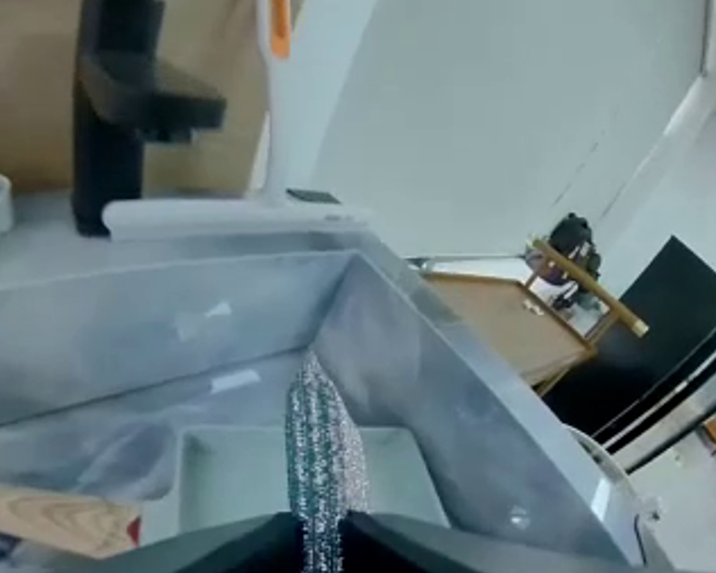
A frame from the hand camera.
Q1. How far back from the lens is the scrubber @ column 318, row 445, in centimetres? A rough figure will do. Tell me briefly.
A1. The estimated depth of the scrubber @ column 318, row 445 from the camera is 10 centimetres.

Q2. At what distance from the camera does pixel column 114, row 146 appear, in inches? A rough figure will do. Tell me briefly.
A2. The depth of pixel column 114, row 146 is 7 inches.

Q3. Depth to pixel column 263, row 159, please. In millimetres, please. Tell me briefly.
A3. Relative to the camera, pixel column 263, row 159 sits at a depth of 358 millimetres.

